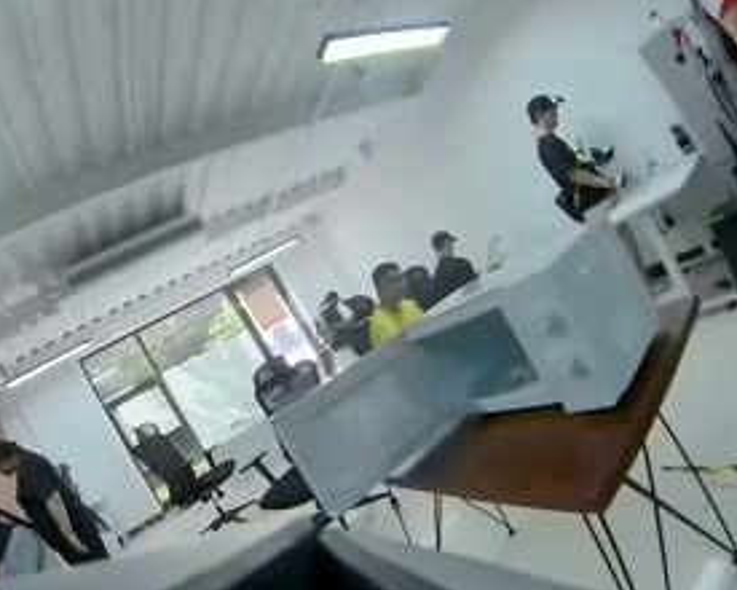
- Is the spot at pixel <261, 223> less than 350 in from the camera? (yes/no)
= yes
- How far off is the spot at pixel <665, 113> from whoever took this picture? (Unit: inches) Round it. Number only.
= 103
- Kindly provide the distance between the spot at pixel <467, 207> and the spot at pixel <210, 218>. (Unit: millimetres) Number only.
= 2807
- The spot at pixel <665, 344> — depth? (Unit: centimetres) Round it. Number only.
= 65
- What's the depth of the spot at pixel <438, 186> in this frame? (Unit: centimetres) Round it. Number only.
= 448
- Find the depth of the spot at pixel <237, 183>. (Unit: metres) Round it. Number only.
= 3.93
